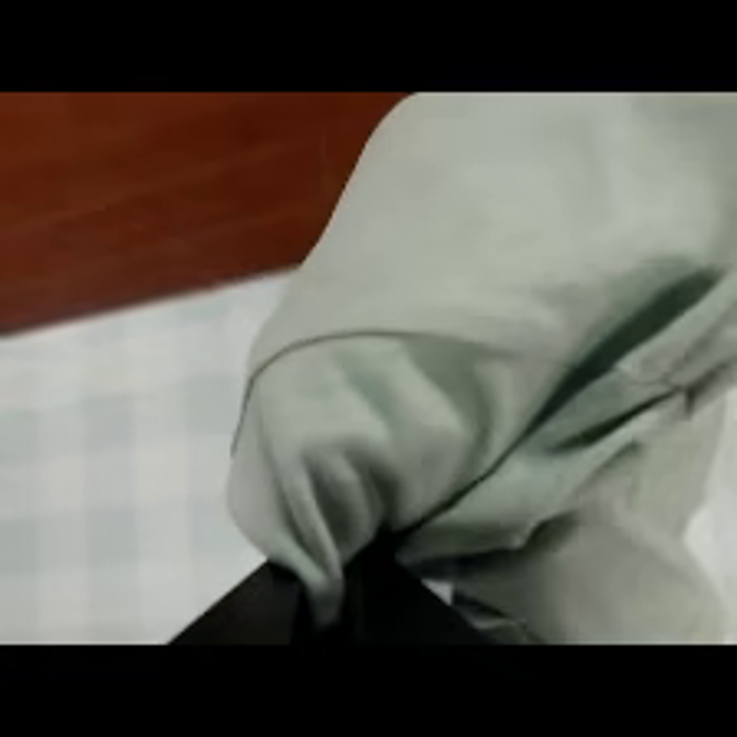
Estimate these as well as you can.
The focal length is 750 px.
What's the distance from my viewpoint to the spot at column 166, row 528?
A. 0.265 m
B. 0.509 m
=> B
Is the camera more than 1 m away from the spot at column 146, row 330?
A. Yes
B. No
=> B
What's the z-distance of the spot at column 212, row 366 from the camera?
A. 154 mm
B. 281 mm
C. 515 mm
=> C
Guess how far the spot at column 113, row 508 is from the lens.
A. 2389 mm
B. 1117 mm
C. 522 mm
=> C
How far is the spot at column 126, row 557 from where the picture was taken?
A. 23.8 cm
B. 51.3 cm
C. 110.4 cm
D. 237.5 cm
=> B
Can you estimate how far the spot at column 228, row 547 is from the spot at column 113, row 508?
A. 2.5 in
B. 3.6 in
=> B
